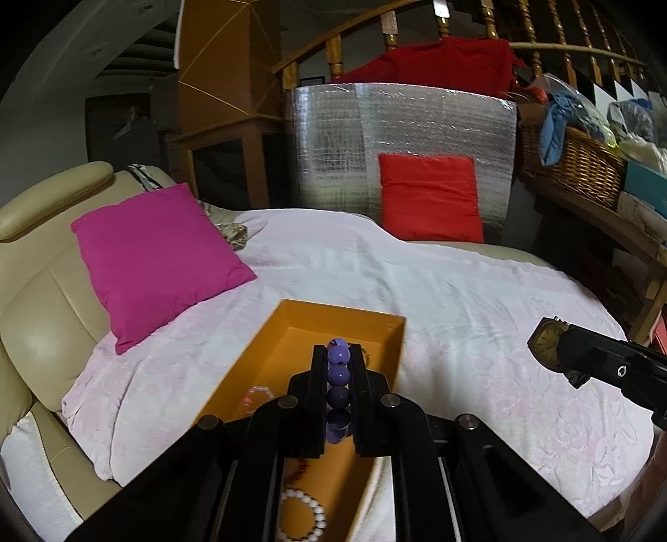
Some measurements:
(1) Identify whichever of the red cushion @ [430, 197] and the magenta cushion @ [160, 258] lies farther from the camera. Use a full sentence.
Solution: Of the pair the red cushion @ [430, 197] and the magenta cushion @ [160, 258], the one farther out is the red cushion.
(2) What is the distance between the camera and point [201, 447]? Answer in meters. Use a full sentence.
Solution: The camera sees point [201, 447] at a depth of 0.054 m.
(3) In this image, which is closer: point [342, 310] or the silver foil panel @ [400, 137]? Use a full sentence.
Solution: Of point [342, 310] and the silver foil panel @ [400, 137], the camera is closer to point [342, 310].
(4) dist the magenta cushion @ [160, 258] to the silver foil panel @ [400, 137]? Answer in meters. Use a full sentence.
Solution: The Euclidean distance from the magenta cushion @ [160, 258] to the silver foil panel @ [400, 137] measures 0.977 m.
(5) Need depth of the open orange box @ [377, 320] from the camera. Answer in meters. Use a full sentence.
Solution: Relative to the camera, the open orange box @ [377, 320] sits at a depth of 0.373 m.
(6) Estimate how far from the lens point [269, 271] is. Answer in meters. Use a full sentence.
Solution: From the viewpoint of this photo, point [269, 271] is 0.680 m away.
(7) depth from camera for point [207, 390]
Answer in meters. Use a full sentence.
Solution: From the lens, point [207, 390] is about 0.333 m away.
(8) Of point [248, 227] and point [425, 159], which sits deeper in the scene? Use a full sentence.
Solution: Of point [248, 227] and point [425, 159], the camera is farther from point [425, 159].
